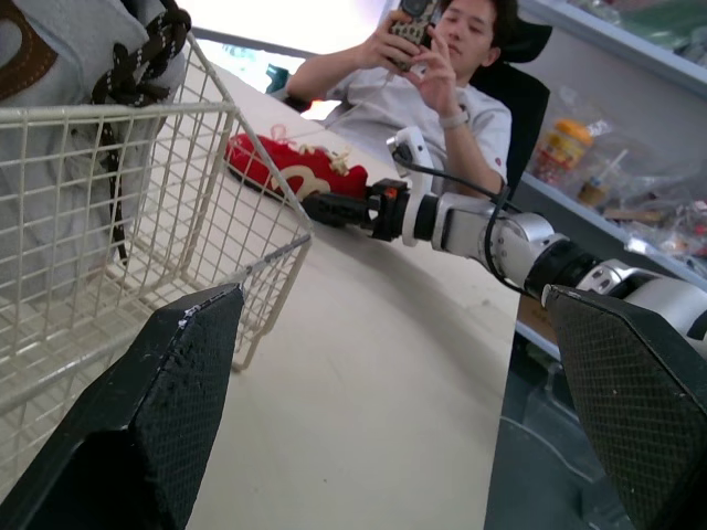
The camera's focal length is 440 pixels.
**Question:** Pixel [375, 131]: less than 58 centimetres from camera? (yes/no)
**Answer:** No

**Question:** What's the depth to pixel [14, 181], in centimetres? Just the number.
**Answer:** 14.9

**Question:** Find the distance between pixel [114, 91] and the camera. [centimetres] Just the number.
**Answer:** 15.6

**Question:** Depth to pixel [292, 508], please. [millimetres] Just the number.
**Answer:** 221

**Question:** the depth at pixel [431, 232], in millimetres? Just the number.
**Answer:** 464

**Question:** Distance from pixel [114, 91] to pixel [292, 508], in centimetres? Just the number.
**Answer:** 20.7

